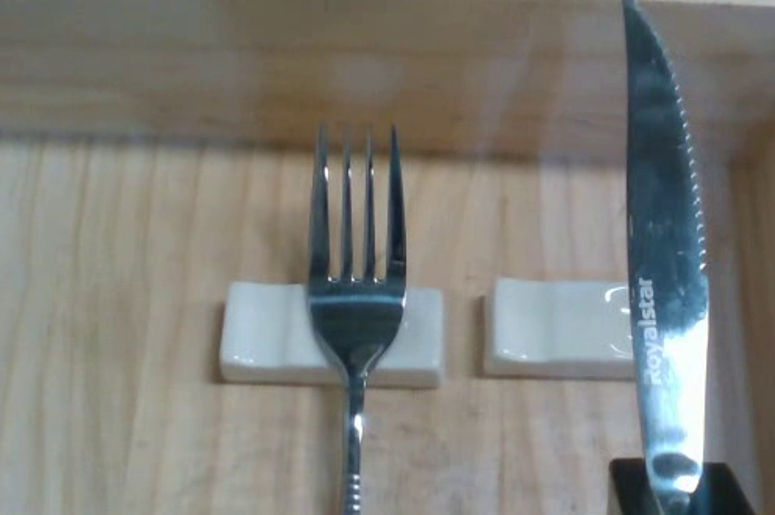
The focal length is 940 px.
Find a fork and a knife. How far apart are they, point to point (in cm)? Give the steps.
Fork: pixel (355, 311), depth ≈ 31.9 cm
Knife: pixel (667, 283), depth ≈ 18.0 cm
Offset across the image ≈ 8.1 cm
Depth offset = 31.9 − 18.0 = 13.9 cm
Total distance = √(offset across the image² + depth offset²) = √(8.1² + 13.9²) = 16.1 cm
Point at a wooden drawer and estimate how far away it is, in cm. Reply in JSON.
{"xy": [167, 495], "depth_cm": 31.4}
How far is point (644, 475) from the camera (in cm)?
17.2
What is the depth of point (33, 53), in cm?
31.9
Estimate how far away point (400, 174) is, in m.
0.331
